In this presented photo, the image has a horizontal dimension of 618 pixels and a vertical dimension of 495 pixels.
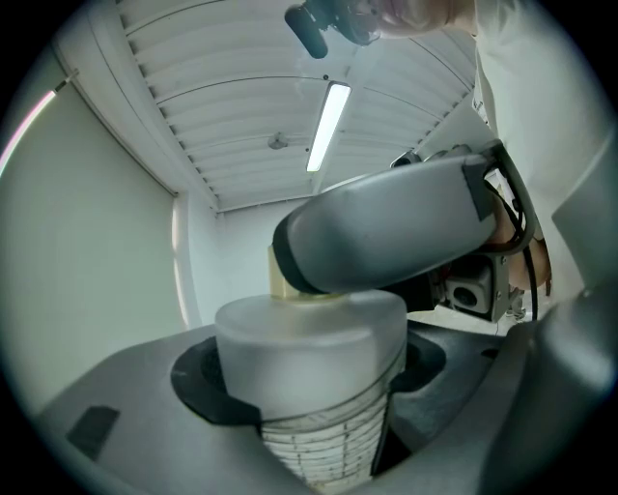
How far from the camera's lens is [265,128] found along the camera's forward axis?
155.3 cm

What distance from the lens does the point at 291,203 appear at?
3.224 meters

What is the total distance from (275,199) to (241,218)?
83.2cm

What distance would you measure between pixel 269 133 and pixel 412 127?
8.217 ft

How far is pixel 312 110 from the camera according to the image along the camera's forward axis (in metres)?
1.479

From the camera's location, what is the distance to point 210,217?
2.407 metres

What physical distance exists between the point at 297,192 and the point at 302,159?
911 mm

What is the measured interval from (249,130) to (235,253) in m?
2.153

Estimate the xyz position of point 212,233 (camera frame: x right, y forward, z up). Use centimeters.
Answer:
(-183.5, 240.8, 21.9)

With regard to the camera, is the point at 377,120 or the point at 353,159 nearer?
the point at 377,120

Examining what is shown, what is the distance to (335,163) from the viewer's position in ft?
8.765

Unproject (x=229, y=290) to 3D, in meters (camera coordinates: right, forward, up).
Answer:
(-1.553, 2.478, -0.860)

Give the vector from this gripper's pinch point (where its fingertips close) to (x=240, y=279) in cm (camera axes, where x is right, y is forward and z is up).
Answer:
(-135.5, 247.4, -61.1)

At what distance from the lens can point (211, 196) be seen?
235.0cm

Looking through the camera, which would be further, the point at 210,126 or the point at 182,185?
the point at 182,185

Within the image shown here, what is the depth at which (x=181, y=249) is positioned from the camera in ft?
4.811

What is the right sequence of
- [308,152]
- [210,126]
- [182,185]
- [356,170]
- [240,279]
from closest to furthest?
[210,126] < [182,185] < [308,152] < [240,279] < [356,170]

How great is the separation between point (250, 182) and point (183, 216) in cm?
137.3

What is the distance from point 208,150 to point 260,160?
0.815 meters

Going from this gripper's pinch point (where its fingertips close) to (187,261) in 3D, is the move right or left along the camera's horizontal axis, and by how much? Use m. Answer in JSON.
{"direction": "left", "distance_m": 1.516}

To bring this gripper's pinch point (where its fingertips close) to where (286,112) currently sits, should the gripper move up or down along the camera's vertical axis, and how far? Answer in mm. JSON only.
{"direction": "up", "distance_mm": 1702}

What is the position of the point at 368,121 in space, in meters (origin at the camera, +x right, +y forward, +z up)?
(0.874, 1.749, 1.903)

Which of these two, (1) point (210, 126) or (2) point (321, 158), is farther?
(2) point (321, 158)

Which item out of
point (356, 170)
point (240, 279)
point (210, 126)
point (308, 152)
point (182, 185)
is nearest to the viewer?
point (210, 126)

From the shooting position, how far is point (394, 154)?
264.8cm

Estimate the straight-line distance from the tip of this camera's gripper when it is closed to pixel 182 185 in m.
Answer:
2.494

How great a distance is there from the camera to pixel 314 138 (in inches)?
60.06
